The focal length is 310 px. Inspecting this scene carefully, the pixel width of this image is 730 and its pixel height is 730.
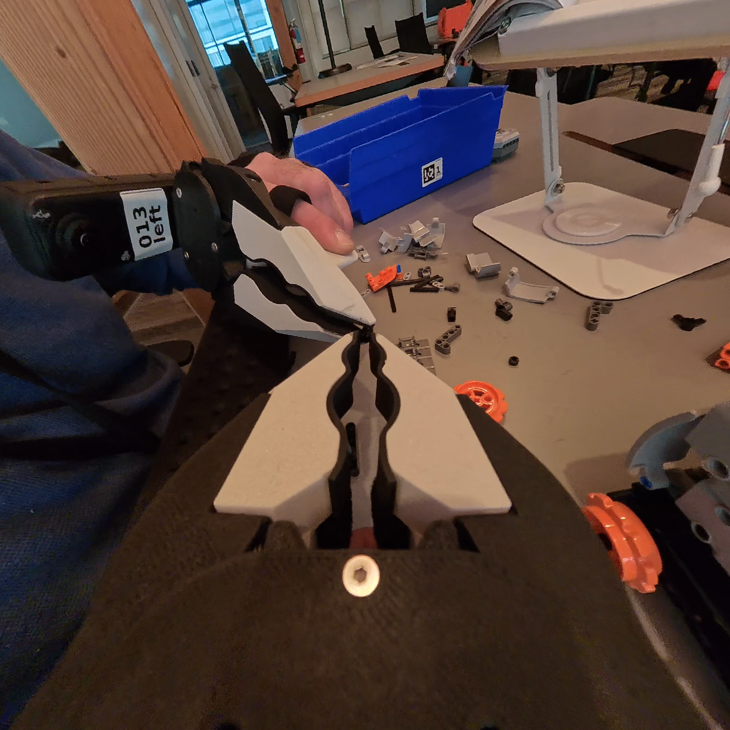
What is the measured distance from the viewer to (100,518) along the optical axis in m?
0.208

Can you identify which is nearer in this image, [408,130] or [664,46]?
[664,46]

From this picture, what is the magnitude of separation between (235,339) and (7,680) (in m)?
0.251

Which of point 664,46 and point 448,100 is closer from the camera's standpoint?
point 664,46

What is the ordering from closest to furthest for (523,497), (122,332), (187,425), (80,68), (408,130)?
1. (523,497)
2. (187,425)
3. (122,332)
4. (408,130)
5. (80,68)

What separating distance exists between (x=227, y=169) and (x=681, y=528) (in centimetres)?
27.5

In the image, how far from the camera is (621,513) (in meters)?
0.135

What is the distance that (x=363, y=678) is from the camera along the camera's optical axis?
4.0 cm

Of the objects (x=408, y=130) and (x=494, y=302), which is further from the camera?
(x=408, y=130)

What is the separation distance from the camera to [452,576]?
1.94 inches

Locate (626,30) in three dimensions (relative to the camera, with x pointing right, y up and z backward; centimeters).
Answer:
(17.6, 22.5, -20.7)

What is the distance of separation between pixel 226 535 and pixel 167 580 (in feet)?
0.034

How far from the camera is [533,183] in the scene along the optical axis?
0.454 meters

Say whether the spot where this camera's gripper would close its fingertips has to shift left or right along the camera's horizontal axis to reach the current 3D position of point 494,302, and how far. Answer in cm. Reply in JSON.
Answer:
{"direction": "right", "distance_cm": 12.7}

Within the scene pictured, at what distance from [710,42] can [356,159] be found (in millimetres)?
322

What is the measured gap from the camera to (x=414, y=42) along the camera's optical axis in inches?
139.94

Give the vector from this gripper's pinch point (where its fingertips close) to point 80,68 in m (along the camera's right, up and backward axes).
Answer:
(-0.451, 0.455, -0.333)

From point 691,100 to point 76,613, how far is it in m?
3.186

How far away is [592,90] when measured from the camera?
1.795 metres

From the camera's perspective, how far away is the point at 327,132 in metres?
0.555

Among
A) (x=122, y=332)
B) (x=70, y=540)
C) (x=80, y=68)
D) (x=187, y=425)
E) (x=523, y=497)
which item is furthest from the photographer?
(x=80, y=68)

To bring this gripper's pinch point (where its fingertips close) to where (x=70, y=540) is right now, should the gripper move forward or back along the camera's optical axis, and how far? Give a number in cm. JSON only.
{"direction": "forward", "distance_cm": 3.9}

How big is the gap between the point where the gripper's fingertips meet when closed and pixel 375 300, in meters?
0.199

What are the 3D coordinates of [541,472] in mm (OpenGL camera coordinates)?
(41, -25, -71)

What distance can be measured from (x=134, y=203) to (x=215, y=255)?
0.048 m

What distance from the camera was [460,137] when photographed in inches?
18.37

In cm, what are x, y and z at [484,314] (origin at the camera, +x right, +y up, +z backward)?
(11.4, 4.8, -29.2)
